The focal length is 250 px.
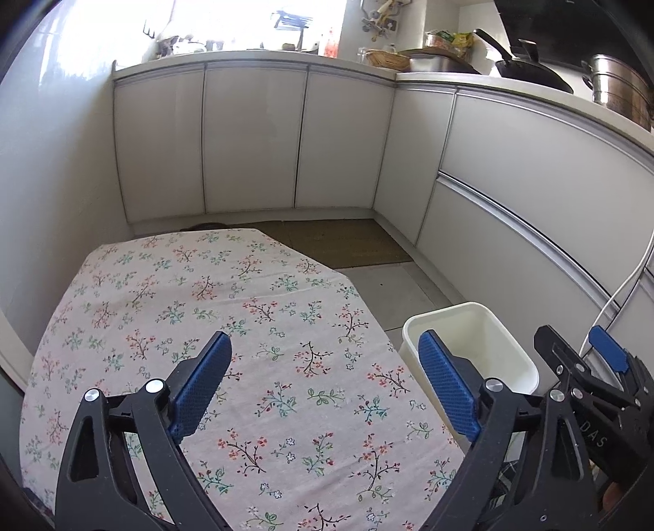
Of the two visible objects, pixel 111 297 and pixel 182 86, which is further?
pixel 182 86

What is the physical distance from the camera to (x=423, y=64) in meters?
0.696

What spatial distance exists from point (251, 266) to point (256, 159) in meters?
0.660

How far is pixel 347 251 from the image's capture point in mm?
1034

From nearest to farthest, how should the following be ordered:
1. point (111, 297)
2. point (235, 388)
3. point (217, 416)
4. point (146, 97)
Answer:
point (217, 416)
point (235, 388)
point (111, 297)
point (146, 97)

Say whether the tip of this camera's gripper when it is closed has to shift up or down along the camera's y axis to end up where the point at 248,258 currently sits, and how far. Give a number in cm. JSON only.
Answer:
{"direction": "up", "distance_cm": 5.2}

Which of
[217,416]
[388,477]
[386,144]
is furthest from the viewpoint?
[386,144]

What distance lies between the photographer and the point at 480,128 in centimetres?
56.6

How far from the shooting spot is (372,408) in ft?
0.866

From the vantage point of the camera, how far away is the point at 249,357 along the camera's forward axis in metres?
0.302

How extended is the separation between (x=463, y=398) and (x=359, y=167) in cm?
115.0

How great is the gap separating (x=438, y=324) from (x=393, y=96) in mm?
1008

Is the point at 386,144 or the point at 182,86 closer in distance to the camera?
the point at 182,86

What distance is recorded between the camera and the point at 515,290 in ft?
1.774

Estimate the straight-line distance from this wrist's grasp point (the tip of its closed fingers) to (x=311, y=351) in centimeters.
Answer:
21.0

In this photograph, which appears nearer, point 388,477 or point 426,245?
point 388,477

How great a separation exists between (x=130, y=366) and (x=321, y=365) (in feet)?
0.876

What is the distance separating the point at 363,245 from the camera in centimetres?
109.2

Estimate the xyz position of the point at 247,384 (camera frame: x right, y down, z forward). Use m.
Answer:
(-0.096, 0.142, 0.271)

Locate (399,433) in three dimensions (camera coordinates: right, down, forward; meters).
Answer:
(0.083, 0.191, 0.237)

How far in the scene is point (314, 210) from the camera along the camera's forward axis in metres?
1.178

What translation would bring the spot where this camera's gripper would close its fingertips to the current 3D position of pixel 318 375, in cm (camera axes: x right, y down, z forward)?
(-1.1, 10.1, 16.6)

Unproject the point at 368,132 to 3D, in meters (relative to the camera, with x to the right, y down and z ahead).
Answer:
(0.185, -0.599, 1.002)

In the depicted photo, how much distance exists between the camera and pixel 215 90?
0.702m

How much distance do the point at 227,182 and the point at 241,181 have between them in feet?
0.189

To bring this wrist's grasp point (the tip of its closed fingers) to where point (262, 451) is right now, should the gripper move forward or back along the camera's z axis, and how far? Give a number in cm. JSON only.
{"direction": "forward", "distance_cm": 7.5}

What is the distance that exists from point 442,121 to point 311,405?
903 mm
